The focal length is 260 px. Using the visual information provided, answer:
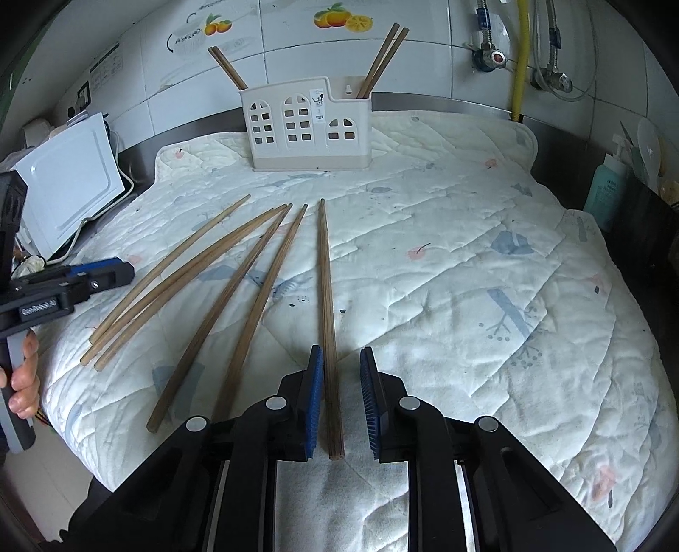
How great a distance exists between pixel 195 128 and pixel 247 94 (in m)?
0.22

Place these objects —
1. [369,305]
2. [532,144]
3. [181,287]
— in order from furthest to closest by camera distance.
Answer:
[532,144] > [181,287] > [369,305]

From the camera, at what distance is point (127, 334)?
15.1 cm

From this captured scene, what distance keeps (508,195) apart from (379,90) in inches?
11.01

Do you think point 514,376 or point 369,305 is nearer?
point 514,376

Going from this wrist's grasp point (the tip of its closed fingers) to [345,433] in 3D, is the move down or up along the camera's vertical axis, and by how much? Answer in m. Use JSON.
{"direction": "down", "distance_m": 0.028}

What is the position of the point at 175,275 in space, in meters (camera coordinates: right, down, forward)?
(-0.142, -0.011, 0.195)

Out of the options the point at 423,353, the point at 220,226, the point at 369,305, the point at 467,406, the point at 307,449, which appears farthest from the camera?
the point at 220,226

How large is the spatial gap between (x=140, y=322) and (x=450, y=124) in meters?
0.48

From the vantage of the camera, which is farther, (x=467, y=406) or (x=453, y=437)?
(x=467, y=406)

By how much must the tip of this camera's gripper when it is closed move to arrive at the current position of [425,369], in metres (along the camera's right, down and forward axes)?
(0.043, 0.005, -0.004)

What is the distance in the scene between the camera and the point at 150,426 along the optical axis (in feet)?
0.33

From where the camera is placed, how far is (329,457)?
96 millimetres

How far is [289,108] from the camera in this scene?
298 mm

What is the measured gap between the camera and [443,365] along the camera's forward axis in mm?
125

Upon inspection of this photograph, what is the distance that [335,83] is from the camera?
0.31 metres

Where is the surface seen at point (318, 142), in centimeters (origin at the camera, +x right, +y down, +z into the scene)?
(-2.9, -20.7, 32.8)

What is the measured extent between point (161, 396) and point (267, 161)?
367mm

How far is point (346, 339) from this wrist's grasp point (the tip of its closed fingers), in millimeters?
16

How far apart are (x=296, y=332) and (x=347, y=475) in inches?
3.32

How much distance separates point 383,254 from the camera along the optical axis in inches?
7.70

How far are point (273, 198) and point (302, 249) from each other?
0.12 m

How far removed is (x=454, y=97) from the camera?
0.33m

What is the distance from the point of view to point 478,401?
0.353 ft

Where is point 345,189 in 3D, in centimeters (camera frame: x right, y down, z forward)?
(0.8, -11.7, 29.4)

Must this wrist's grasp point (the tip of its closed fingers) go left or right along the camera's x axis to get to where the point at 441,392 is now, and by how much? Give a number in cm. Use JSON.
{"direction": "right", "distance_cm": 5.0}

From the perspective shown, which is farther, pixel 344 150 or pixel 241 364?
pixel 344 150
